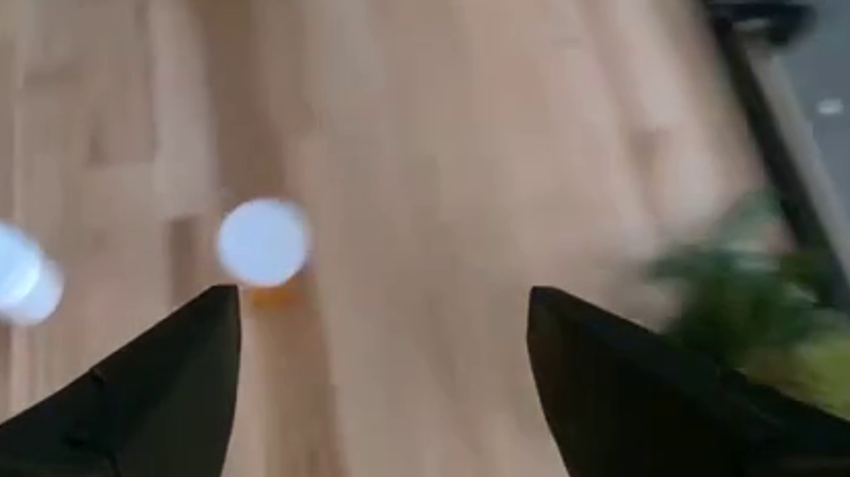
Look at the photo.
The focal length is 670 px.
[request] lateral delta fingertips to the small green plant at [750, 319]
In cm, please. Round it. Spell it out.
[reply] nineteen centimetres right
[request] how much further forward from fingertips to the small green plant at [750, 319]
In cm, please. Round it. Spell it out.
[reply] eighteen centimetres
